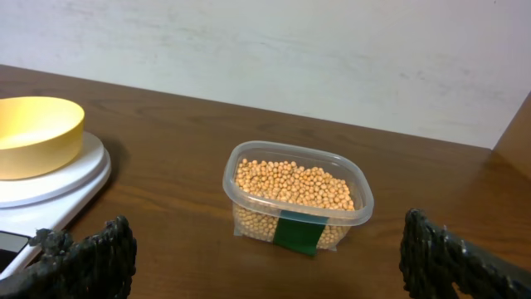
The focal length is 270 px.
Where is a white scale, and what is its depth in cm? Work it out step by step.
Location: (43, 199)
Edge pixels: (19, 179), (65, 224)
Size in pixels = sqrt((65 - 19)^2 + (224 - 179)^2) = 64 px
Actual size ≈ 6.4 cm
Depth = focal length * actual size / size in pixels = 270 * 6.4 / 64 = 27.0 cm
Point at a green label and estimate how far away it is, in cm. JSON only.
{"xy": [297, 233], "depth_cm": 27.8}
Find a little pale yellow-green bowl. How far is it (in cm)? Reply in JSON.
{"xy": [41, 120], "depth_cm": 32.4}
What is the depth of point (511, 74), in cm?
56.2
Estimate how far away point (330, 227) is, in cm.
27.0
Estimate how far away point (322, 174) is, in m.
0.337
